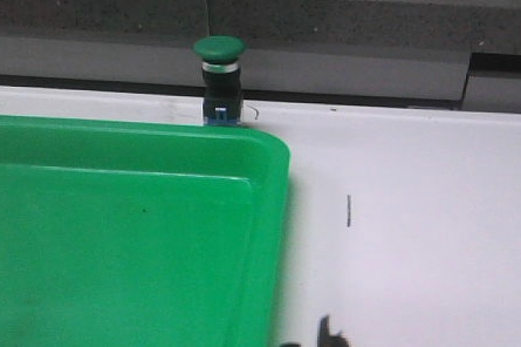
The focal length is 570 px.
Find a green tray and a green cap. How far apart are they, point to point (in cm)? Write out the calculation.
Green tray: at (105, 252), depth ≈ 34.6 cm
Green cap: at (216, 48), depth ≈ 42.0 cm
Difference in the image plane ≈ 15.5 cm
Depth difference = 42.0 − 34.6 = 7.4 cm
Distance = √(difference in the image plane² + depth difference²) = √(15.5² + 7.4²) = 17.2 cm
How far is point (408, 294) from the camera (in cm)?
33.1
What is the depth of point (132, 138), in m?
0.408
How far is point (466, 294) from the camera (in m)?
0.332
